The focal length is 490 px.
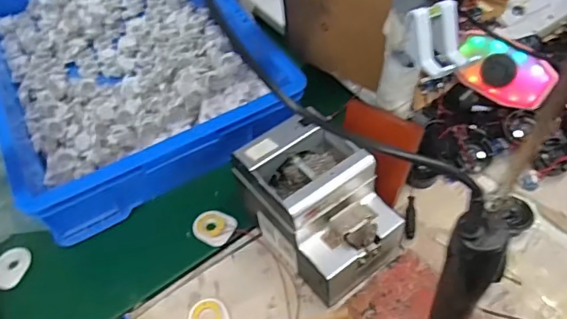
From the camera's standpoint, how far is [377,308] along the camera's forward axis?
0.57 m

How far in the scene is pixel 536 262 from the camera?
650 millimetres

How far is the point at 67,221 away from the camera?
0.66 meters

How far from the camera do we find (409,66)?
2.014ft

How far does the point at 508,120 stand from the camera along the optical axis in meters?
0.75

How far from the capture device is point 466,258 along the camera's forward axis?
1.132 ft

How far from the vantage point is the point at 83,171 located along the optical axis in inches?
29.06

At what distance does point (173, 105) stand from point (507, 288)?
55.9cm

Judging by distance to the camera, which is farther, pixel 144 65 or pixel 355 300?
pixel 144 65

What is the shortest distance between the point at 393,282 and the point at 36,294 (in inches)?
19.08

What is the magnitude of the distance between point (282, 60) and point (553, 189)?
0.44 meters

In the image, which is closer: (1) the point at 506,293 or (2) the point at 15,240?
(1) the point at 506,293

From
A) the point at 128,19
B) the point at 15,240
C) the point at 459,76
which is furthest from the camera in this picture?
the point at 128,19

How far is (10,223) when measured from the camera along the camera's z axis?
0.70m

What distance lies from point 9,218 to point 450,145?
0.65 metres

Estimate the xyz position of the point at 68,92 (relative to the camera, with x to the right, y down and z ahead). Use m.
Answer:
(-0.371, -0.116, 0.842)

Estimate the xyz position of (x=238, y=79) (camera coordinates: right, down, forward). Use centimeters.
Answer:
(-7.2, -12.8, 77.7)

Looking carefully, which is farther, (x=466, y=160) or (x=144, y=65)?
(x=144, y=65)

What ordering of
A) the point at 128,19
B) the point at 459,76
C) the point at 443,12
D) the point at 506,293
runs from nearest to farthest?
the point at 443,12, the point at 506,293, the point at 459,76, the point at 128,19

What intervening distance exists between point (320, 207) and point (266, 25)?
56.2cm

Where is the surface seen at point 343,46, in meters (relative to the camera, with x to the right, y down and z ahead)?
(0.096, -0.181, 0.779)

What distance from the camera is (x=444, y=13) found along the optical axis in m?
0.55

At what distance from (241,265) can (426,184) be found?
298 mm
